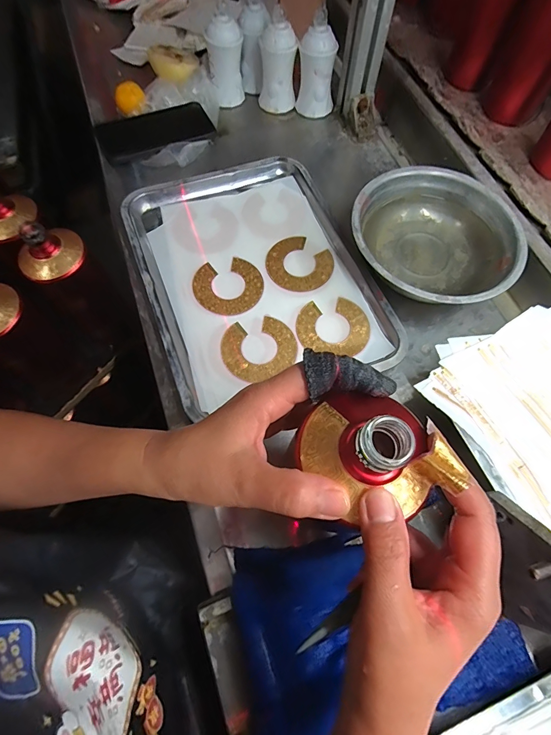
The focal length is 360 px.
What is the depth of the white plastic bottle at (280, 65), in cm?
55.9
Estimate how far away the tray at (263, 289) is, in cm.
44.6
